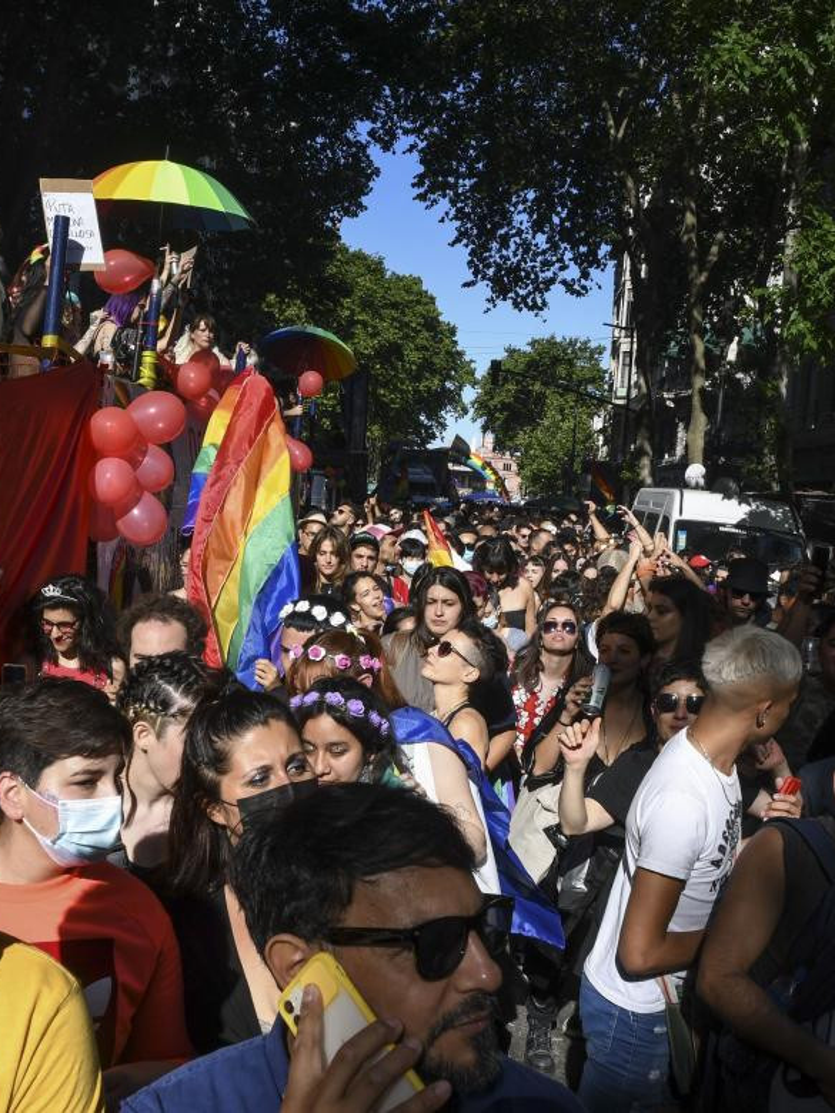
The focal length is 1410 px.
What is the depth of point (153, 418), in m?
7.383
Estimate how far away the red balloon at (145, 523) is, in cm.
755.1
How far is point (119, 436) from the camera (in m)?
6.977
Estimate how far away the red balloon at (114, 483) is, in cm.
700.8
